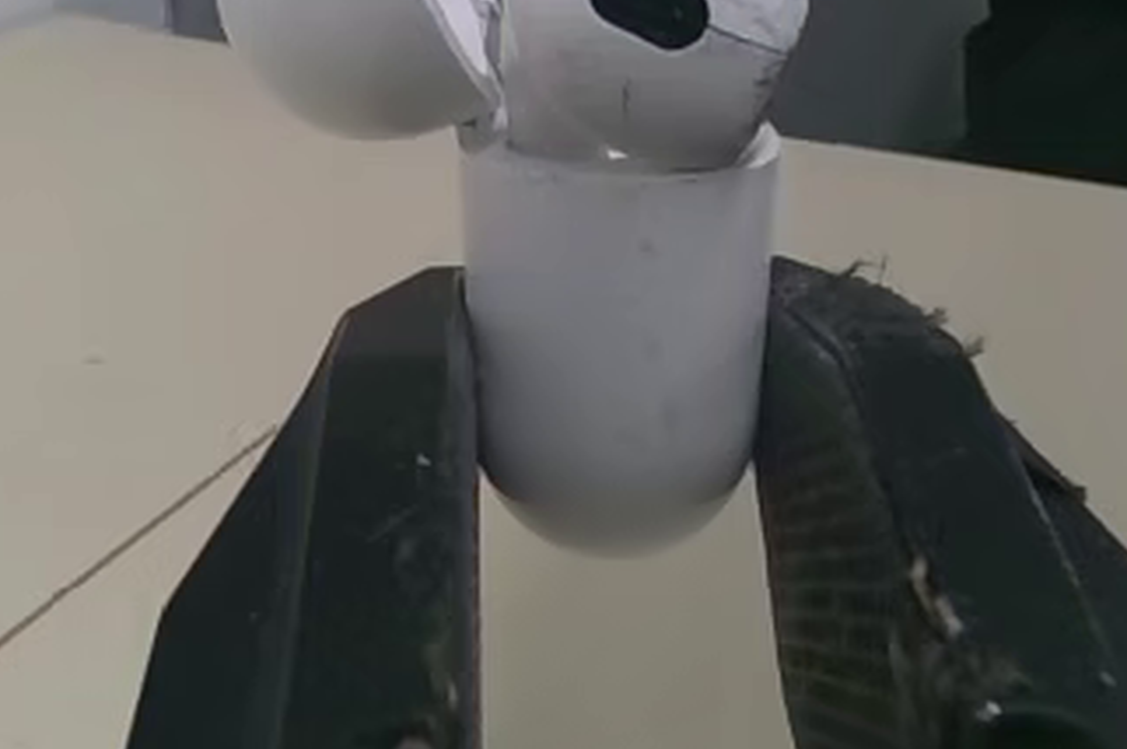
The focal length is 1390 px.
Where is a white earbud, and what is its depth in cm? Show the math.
Pixel: (652, 12)
Edge pixels: (500, 10), (796, 41)
Apparent span = √((796 - 500)² + (41 - 10)²) = 298 px
True span ≈ 1.7 cm
Depth = focal length × true span / apparent span = 1390 × 1.7 / 298 = 7.9 cm
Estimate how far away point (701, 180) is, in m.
0.079
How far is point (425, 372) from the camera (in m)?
0.080
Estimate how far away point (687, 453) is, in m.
0.085
